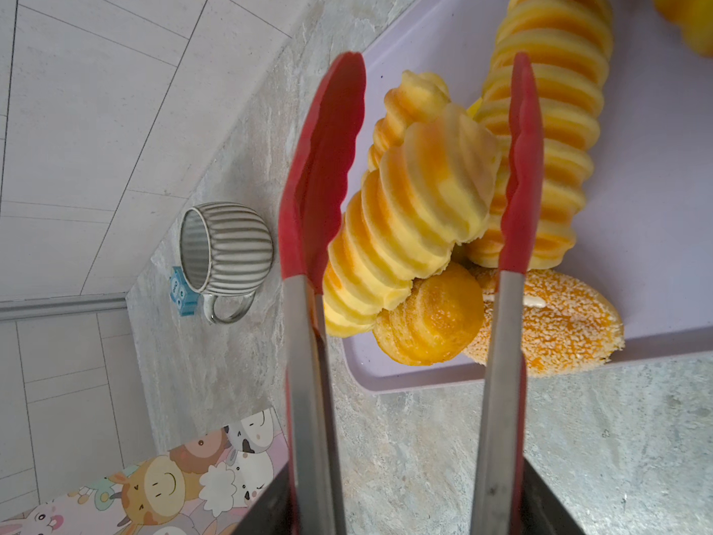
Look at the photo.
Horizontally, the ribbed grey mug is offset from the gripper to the left.
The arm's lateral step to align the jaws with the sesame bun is 0.083 meters right.
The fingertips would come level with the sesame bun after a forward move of 0.090 meters.
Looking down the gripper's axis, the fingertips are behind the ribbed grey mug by 0.270 meters.
